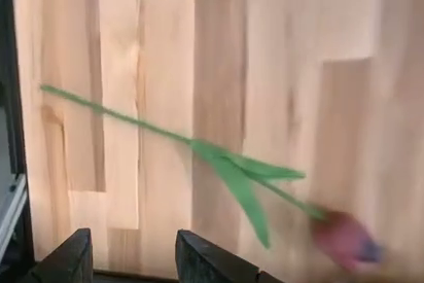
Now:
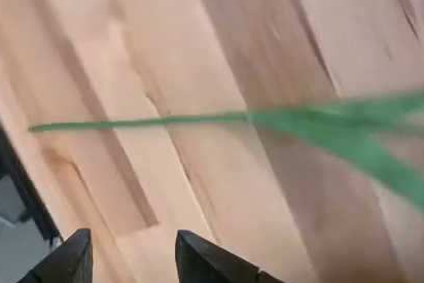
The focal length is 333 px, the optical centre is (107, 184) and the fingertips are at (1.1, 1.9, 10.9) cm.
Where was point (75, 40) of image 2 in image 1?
[102, 38]
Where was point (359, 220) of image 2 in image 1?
[226, 232]
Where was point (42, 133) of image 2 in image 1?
[49, 93]
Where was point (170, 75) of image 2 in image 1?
[155, 96]
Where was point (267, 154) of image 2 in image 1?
[192, 170]
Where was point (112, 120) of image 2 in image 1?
[105, 107]
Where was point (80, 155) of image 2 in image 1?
[70, 122]
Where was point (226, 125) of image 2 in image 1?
[176, 143]
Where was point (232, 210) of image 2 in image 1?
[157, 199]
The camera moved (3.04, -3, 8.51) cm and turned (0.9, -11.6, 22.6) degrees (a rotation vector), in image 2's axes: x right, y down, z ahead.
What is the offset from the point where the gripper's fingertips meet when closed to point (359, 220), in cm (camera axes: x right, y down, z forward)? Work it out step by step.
Match in image 1: (226, 232)
Lens distortion: small
Without the rotation = (226, 232) rotated by (-0.9, 11.6, -22.6) degrees = (320, 174)
Disparity in y = 174 - 220 = -46 px
Pixels from centre = 174 - 184 = -10 px
Depth = (focal length * move down - pixels from centre * move ahead) / disparity = (333 * (-3) - (-10) * 8.51) / (-46) = (-999 - (-85.1)) / (-46) = -913.9 / (-46) = 19.9 cm
Right of the camera: about 15.3 cm
Down from the camera: about 2.2 cm
From the fingertips = (right, down, depth) - fingertips = (15.3, 2.2, 19.9) - (1.1, 1.9, 10.9) = (14.2, 0.3, 9.0) cm
Is that point where the fingertips would close? no
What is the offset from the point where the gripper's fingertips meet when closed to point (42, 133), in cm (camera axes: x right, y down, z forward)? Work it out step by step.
Match in image 1: (49, 93)
Lens distortion: small
Without the rotation = (49, 93) rotated by (-0.9, 11.6, -22.6) degrees = (87, 116)
Disparity in x = 87 - 42 = 45 px
Pixels from centre = 87 - 107 = -20 px
Depth = (focal length * move right - pixels from centre * move ahead) / disparity = (333 * 3.04 - (-20) * 8.51) / 45 = (1012.32 - (-170.2)) / 45 = 1182.52 / 45 = 26.3 cm
Right of the camera = (x - centre x) * depth / focal length = (42 - 107) * 26.3 / 333 = -5.1 cm
Down from the camera = (y - centre y) * depth / focal length = (133 - 184) * 26.3 / 333 = -4.0 cm
From the fingertips = (right, down, depth) - fingertips = (-5.1, -4.0, 26.3) - (1.1, 1.9, 10.9) = (-6.2, -5.9, 15.4) cm
Is that point where the fingertips would close? no
